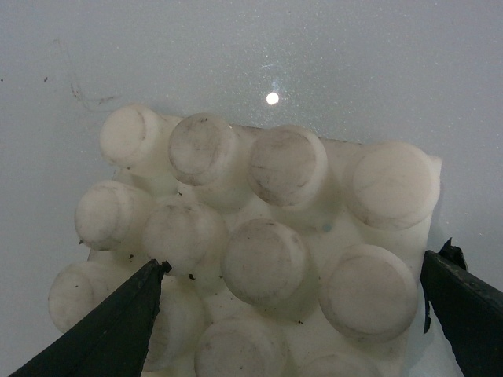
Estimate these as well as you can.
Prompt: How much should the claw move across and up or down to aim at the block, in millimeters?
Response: right by 4 mm, then up by 13 mm

